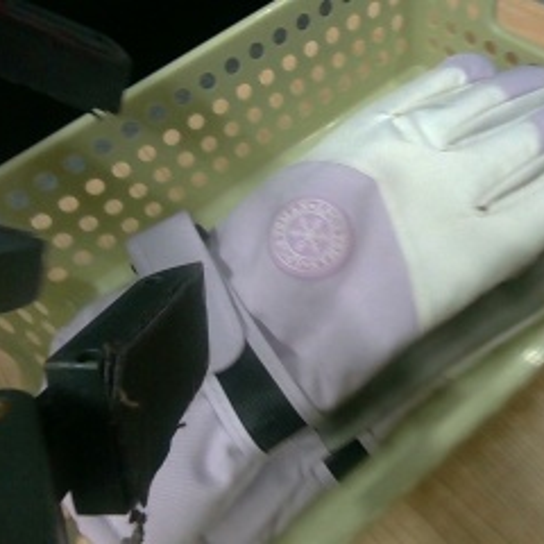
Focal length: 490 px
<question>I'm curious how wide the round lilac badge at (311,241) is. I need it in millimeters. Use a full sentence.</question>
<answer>The true width of the round lilac badge at (311,241) is 28 mm.</answer>
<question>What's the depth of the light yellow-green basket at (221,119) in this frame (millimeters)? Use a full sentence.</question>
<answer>In camera coordinates, the light yellow-green basket at (221,119) has a depth of 263 mm.</answer>
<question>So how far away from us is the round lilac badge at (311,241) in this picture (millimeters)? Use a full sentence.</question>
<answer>The round lilac badge at (311,241) appears at a camera distance of 174 mm.</answer>
